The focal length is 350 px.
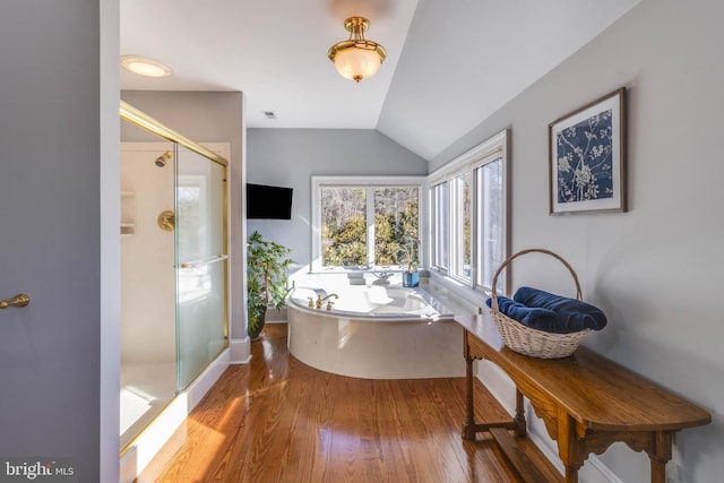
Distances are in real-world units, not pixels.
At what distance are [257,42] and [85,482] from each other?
2.51m

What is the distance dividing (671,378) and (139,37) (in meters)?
3.27

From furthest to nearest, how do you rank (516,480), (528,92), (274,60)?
1. (274,60)
2. (528,92)
3. (516,480)

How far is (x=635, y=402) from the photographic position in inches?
43.0

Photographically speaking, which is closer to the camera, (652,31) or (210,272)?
(652,31)

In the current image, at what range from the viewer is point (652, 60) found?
4.05ft

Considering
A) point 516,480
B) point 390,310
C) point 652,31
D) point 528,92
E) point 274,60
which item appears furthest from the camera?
point 390,310

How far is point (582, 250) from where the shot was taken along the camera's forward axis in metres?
1.61

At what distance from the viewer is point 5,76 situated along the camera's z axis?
4.36 feet

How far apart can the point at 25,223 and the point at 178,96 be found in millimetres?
2188

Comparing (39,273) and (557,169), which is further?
(557,169)

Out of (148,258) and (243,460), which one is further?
(148,258)

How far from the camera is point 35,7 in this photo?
4.38 ft

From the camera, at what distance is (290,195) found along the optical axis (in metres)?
4.23

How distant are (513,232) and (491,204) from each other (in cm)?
59

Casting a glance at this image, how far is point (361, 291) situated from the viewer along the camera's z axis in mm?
4016

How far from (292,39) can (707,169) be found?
224 centimetres

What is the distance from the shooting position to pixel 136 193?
2723 millimetres

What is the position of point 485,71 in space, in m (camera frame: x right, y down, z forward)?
(0.78, -1.06, 2.16)

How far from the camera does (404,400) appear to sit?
8.03 ft

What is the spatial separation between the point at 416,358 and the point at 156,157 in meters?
2.55

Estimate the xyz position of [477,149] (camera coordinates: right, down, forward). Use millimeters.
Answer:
(929, -734, 2766)

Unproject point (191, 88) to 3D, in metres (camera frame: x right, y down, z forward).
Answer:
(-1.51, -1.36, 3.07)
